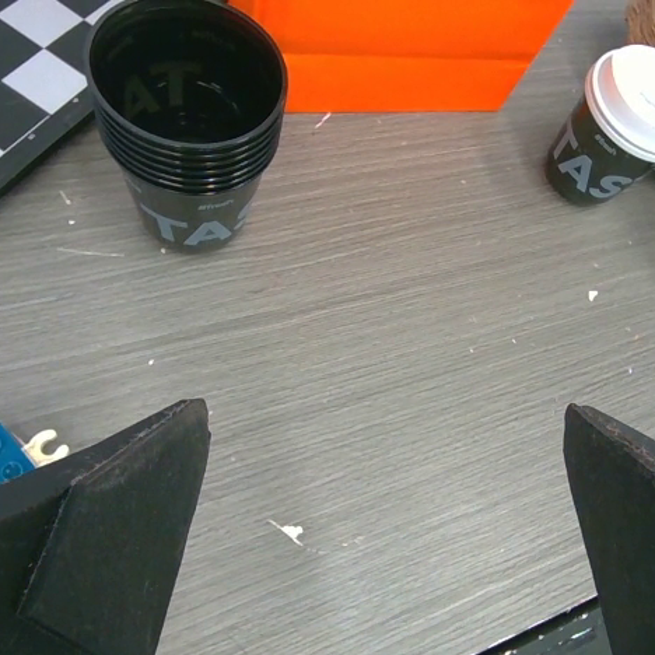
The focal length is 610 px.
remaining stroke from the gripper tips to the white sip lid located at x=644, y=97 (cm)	30.1
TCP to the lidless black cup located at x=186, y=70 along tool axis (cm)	23.5
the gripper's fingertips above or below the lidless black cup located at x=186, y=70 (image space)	below
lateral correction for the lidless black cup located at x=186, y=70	left
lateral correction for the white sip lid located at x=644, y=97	right
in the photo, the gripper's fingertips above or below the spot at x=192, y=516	above
